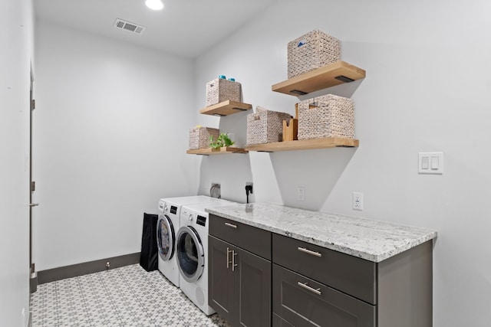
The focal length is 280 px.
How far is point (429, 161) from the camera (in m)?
1.580
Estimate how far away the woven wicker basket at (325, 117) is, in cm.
184.2
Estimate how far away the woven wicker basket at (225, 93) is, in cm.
297.9
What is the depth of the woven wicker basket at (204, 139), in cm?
324.8
